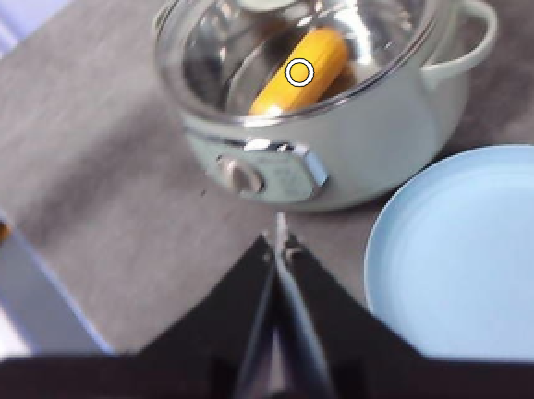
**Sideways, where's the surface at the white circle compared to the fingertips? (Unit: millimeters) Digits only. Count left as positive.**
-19

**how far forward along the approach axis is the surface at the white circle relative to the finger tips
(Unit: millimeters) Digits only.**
341

